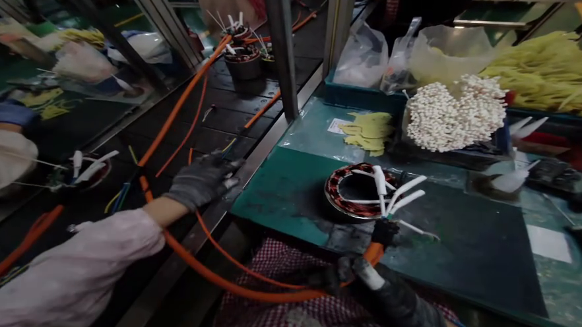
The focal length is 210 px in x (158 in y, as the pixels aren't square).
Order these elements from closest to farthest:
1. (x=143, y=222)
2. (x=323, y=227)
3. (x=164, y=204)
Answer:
(x=143, y=222) < (x=164, y=204) < (x=323, y=227)

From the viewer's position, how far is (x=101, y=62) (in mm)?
646

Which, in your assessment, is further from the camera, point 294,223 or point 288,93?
point 288,93

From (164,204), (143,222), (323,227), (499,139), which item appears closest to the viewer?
(143,222)

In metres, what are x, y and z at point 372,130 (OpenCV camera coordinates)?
(0.197, -0.108, 0.508)

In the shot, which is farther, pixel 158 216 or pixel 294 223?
pixel 294 223

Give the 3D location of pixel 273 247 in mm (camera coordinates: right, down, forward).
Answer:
(-42, 261, 496)

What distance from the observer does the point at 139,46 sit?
0.628 m

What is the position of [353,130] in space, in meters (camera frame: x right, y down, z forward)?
(0.155, -0.112, 0.518)

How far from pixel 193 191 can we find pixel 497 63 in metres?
0.672

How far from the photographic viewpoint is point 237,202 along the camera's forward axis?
1.406ft

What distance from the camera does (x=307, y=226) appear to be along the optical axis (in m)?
0.399

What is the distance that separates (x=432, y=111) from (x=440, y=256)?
32.3 cm

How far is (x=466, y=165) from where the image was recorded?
448 millimetres

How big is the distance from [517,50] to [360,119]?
1.094 ft

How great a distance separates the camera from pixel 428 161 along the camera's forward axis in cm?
46.3

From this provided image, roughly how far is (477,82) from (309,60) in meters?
0.534

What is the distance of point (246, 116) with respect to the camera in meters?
0.589

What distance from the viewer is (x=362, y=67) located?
1.912 ft

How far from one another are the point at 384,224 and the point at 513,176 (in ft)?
0.996

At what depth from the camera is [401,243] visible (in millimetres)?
371

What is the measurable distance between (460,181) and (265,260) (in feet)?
1.539
